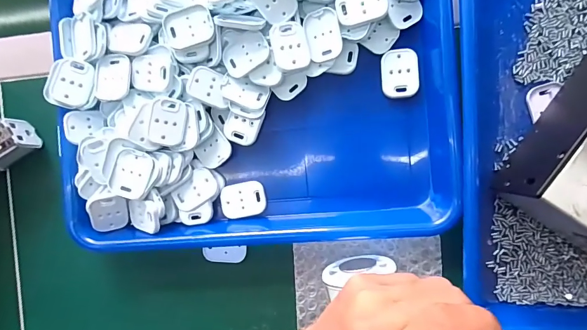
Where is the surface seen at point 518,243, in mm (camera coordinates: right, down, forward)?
(183, 64, 293)

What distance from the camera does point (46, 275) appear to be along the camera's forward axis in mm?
365

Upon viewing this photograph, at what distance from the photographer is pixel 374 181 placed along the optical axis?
1.069ft

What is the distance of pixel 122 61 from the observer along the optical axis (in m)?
0.301

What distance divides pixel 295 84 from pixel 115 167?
164mm

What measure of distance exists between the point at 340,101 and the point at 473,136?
0.109m

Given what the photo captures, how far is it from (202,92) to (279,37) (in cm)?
7.8

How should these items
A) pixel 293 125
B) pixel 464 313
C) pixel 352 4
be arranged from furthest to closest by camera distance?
pixel 293 125 > pixel 352 4 > pixel 464 313

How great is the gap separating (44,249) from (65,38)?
0.695ft

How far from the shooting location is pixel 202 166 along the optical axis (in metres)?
0.316

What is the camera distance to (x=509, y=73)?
0.291 m

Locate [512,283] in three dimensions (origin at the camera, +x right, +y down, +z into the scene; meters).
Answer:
(0.179, 0.097, 0.294)

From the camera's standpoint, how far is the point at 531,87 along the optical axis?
28.9cm

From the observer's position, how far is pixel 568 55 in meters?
0.283

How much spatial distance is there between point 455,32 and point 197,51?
0.205m

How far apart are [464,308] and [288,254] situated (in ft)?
0.557

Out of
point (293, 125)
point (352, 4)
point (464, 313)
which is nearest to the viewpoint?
point (464, 313)

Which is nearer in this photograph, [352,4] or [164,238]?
[352,4]

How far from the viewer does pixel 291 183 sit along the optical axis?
326 millimetres

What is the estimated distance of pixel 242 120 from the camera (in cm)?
30.9

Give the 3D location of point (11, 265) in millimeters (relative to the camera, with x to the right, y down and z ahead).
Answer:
(-276, 99, 352)

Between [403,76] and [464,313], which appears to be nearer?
[464,313]

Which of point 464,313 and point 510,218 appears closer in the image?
point 464,313
